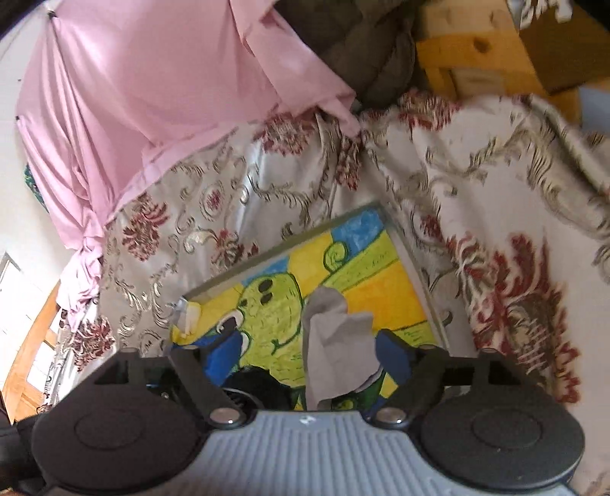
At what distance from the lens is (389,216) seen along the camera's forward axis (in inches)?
12.83

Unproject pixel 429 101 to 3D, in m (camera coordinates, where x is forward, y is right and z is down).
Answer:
(0.331, 0.173, -0.235)

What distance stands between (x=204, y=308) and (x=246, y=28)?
579mm

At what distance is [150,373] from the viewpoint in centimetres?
7.3

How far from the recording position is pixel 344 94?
1.600 ft

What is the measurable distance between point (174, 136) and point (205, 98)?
0.149 m

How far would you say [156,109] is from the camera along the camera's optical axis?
0.680m

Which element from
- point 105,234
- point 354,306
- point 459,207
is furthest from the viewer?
point 105,234

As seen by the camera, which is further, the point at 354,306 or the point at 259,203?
the point at 259,203

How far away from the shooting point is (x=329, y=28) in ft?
1.393

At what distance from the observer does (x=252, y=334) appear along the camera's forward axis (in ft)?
1.137

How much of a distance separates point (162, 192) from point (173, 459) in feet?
2.053

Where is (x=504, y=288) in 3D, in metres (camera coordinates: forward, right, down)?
(0.193, 0.163, 0.019)

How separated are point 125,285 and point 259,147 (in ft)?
1.252

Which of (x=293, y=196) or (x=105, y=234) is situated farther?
(x=105, y=234)

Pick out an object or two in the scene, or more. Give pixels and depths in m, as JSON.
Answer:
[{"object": "grey sock", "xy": [336, 343], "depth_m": 0.232}, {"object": "pink cloth", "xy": [172, 95], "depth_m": 0.672}]

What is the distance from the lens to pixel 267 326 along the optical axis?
13.53 inches

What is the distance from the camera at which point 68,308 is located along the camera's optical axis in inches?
21.90
